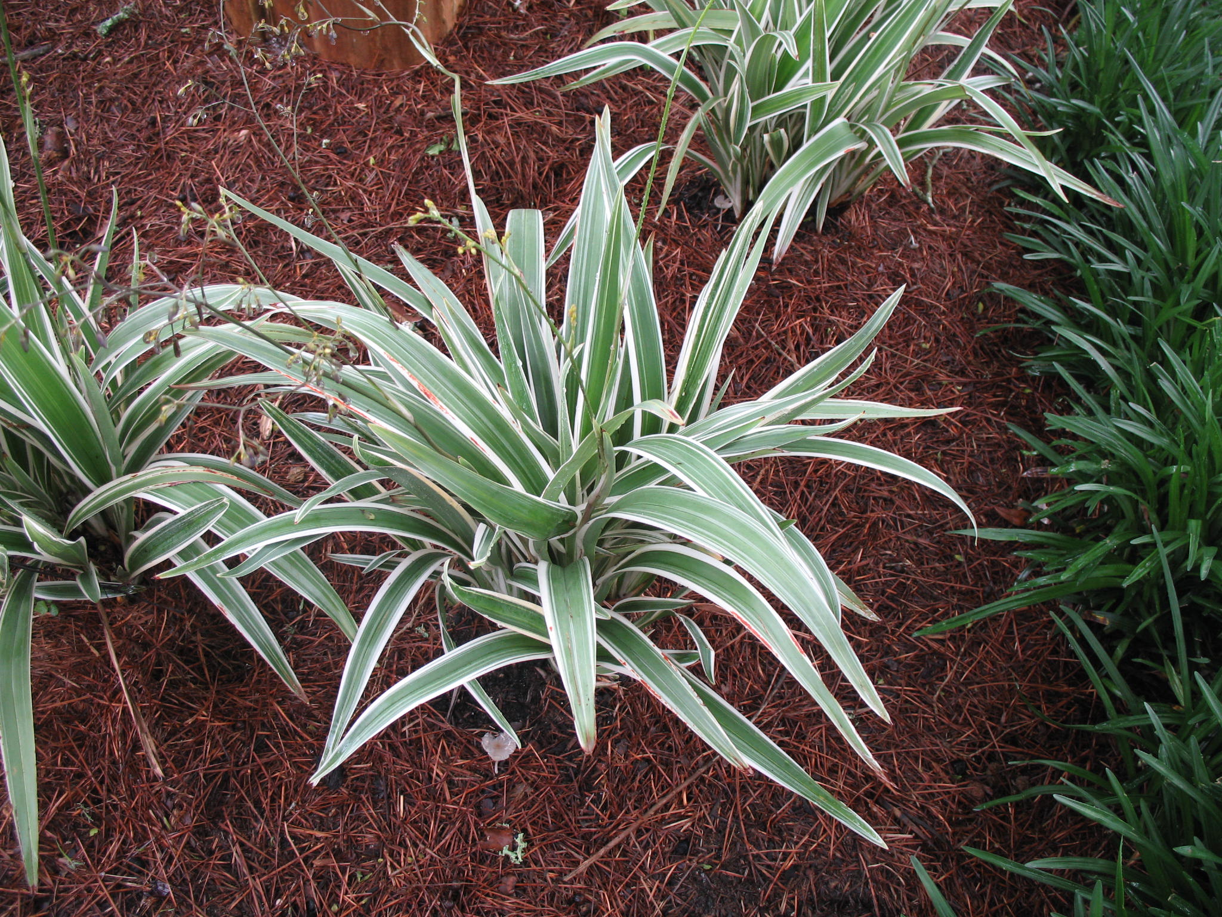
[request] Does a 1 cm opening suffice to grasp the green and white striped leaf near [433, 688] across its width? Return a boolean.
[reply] false
